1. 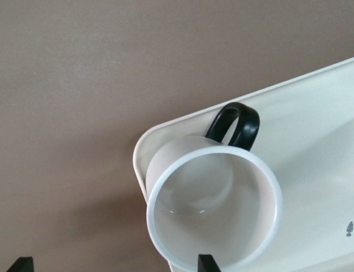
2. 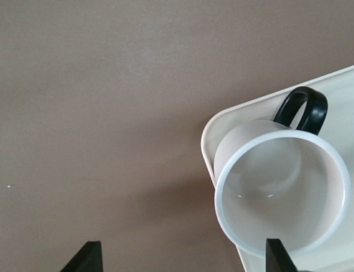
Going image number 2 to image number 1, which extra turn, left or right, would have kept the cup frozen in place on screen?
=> Left.
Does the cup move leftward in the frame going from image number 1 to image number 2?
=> No.
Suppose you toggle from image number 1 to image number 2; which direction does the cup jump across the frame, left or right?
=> Right.
